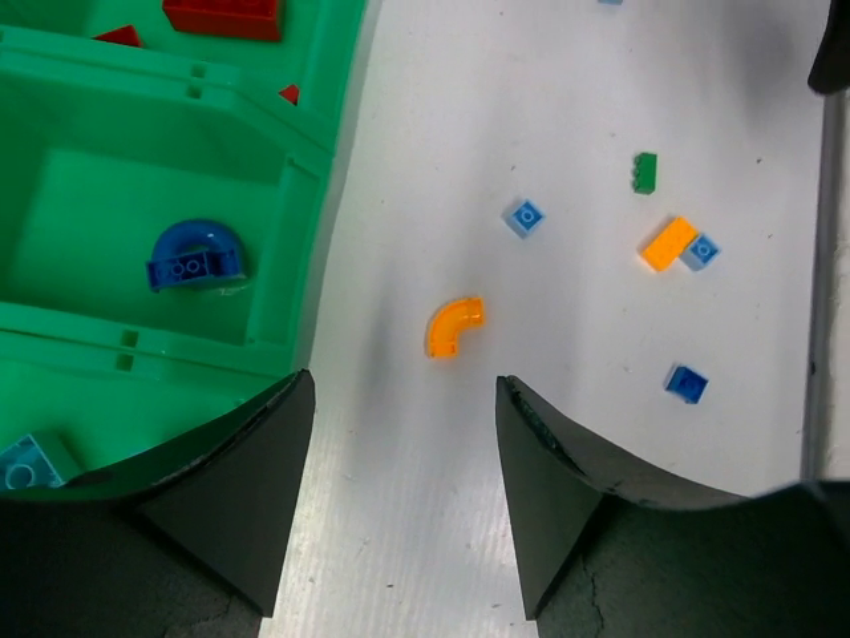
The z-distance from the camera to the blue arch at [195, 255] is 27.5 cm.
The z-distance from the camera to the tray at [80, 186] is 29.6 cm.
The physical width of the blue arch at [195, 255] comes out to 4.6 cm.
